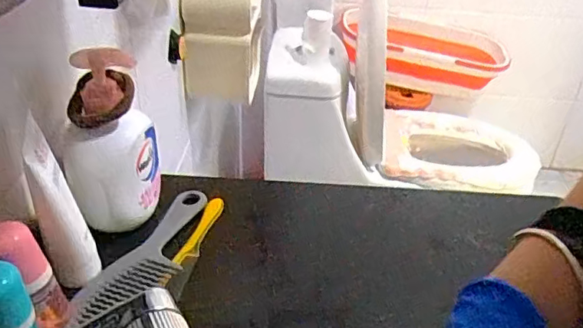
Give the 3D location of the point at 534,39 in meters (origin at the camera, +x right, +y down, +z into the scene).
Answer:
(0.801, -0.411, 1.779)

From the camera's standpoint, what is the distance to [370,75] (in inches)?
55.35

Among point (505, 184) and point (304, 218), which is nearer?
point (304, 218)

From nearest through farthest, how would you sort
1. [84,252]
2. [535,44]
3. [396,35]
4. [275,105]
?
[84,252] → [275,105] → [396,35] → [535,44]

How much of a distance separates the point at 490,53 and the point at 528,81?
0.779 feet

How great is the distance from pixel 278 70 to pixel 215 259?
0.741 m

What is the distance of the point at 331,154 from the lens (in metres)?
1.272

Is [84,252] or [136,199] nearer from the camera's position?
[84,252]

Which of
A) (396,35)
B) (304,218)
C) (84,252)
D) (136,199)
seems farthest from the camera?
(396,35)

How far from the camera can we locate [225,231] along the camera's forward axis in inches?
21.20

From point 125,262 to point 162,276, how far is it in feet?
0.115

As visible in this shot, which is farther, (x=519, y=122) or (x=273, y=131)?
(x=519, y=122)

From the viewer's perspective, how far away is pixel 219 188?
0.582 m

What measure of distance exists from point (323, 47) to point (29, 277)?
3.188 feet

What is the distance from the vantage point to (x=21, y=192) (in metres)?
0.418

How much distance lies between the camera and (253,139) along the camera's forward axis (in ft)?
3.913

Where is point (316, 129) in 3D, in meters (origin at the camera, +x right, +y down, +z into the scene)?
(0.057, -0.080, 1.240)

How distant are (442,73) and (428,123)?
0.310 meters

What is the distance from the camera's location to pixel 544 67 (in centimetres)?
182.9

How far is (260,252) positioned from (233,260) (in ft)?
0.094

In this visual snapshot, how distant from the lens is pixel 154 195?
0.515 metres

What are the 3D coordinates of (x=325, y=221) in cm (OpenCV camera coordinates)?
(3.6, 6.0, 56.4)

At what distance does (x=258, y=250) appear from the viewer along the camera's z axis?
0.542 metres
